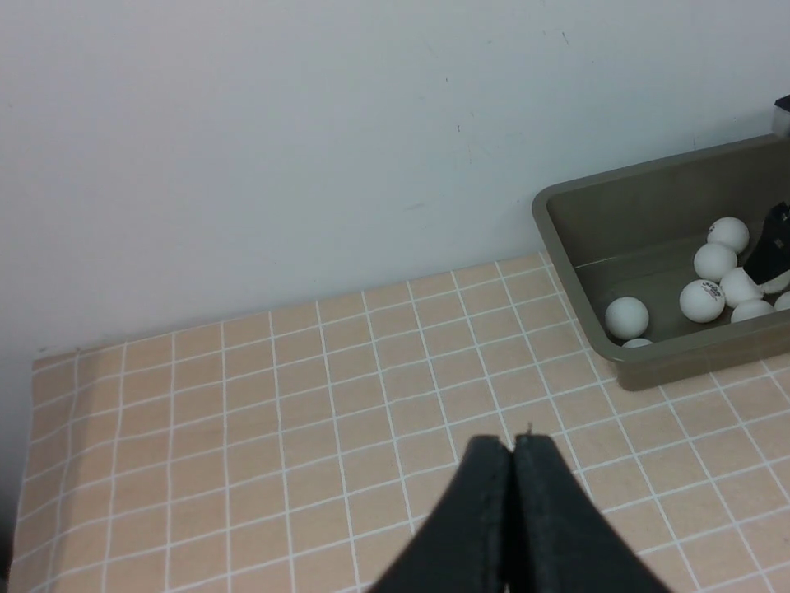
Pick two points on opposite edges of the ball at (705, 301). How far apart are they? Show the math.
True span ≈ 4.0 cm
Opposite edges: (680, 301), (724, 301)
Span in the image = 724 − 680 = 44 px
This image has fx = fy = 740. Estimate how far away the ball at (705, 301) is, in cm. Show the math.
Depth = focal length × true span ÷ span in the image = 740 × 4.0 ÷ 44 = 67.3 cm
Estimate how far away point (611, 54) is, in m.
0.654
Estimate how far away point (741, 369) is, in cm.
67.7
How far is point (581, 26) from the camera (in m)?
0.627
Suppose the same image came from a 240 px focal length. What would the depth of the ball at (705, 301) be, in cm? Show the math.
Depth = focal length × true span ÷ span in the image = 240 × 4.0 ÷ 44 = 21.8 cm
